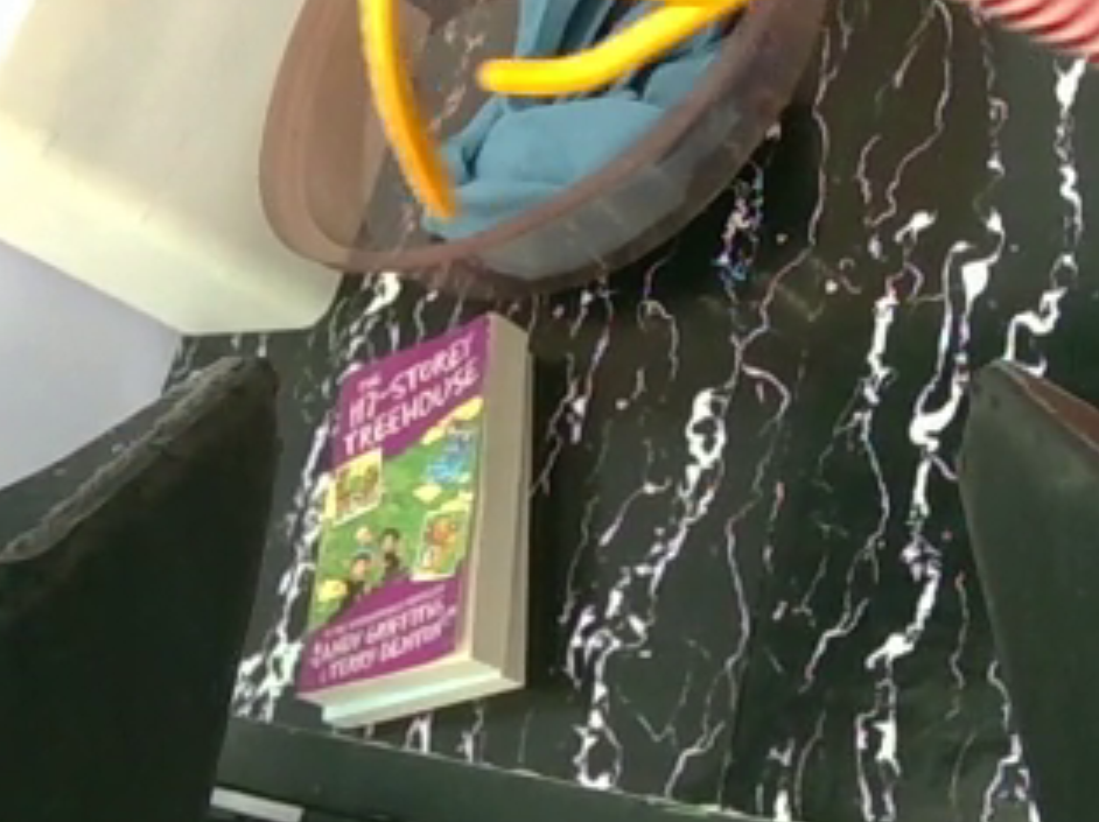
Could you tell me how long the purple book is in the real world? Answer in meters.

Approximately 0.207 m.

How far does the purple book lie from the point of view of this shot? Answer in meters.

Approximately 0.753 m.

